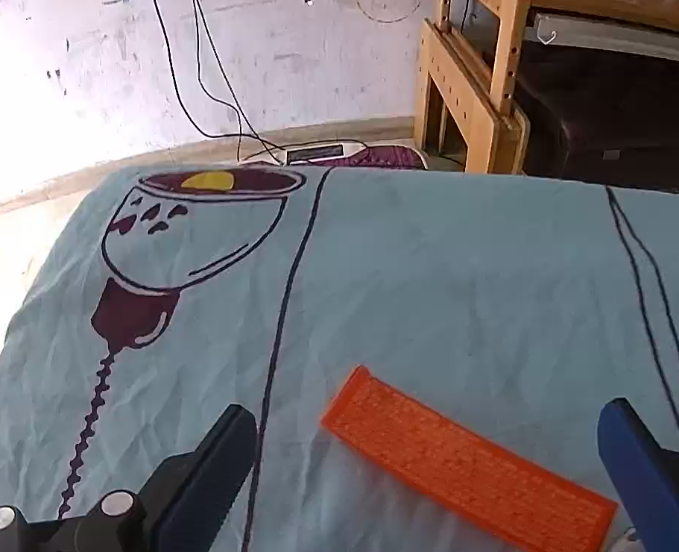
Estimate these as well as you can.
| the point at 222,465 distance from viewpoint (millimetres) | 97 |
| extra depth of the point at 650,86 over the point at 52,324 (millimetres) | 666 |
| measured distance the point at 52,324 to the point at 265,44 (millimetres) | 1279 |
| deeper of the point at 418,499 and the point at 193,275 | point at 193,275 |
